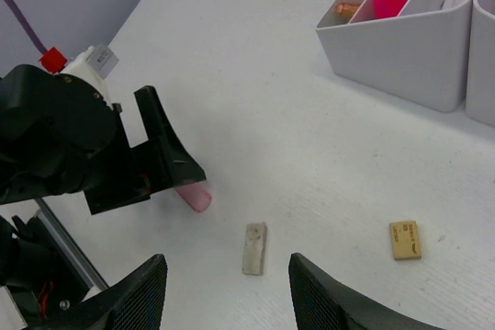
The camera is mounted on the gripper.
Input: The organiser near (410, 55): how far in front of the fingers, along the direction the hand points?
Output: Approx. 207 millimetres
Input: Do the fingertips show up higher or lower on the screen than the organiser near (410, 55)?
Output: Lower
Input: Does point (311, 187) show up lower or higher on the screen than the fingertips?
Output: Higher
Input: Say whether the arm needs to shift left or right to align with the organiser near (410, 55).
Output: Right
